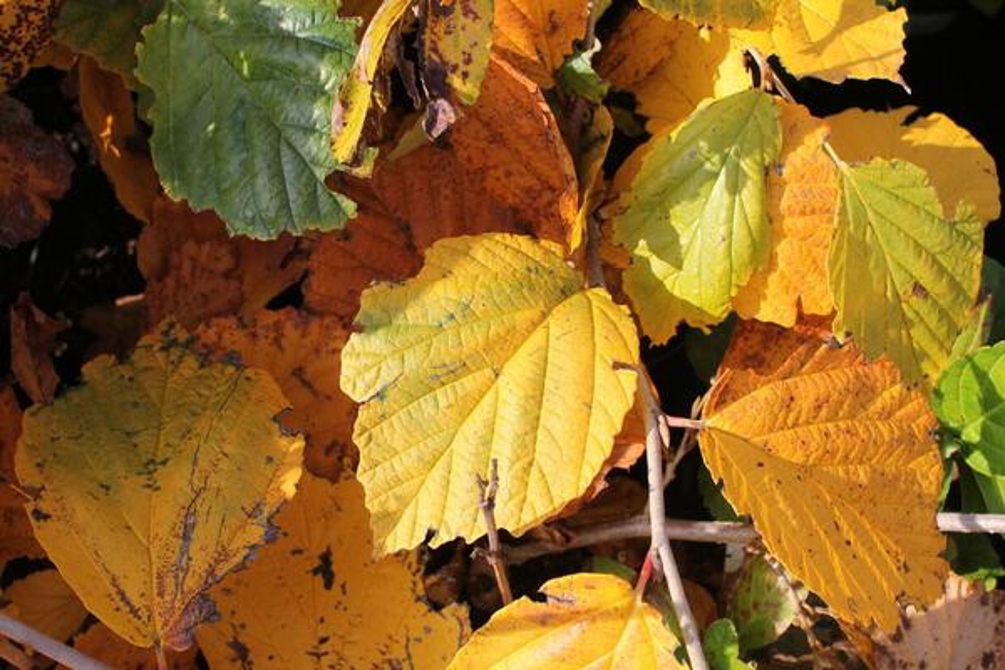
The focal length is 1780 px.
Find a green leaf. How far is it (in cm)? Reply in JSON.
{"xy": [699, 215], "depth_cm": 55.8}
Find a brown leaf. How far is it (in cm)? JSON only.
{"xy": [298, 377], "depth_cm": 60.6}
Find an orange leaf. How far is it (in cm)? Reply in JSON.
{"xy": [833, 473], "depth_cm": 56.1}
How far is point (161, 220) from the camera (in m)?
0.644
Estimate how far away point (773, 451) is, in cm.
56.0
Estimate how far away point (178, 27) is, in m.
0.572
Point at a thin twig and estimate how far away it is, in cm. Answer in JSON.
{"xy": [493, 531], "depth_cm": 52.8}
